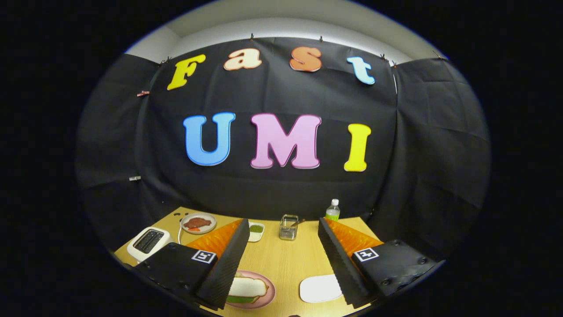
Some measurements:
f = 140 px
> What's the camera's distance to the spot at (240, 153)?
71.4 cm.
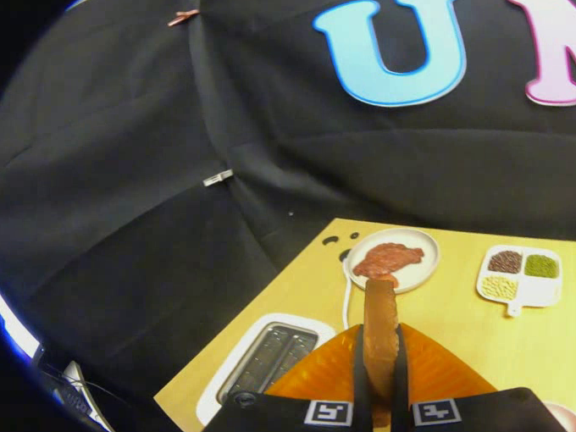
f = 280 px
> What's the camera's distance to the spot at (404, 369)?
8.6 cm.
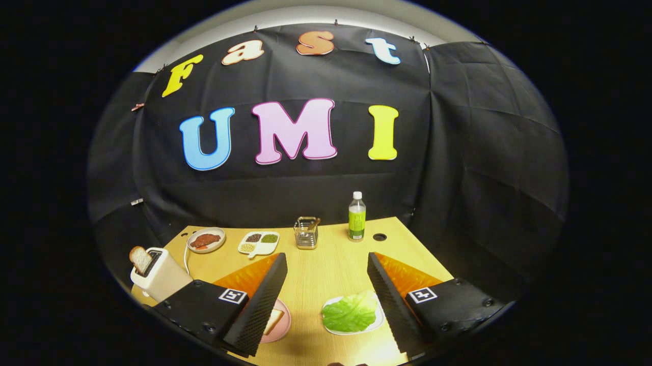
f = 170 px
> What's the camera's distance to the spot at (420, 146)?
78.8 cm.
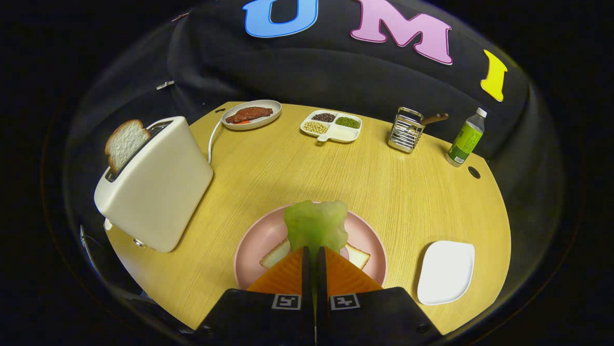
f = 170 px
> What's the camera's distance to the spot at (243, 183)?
30.3 cm.
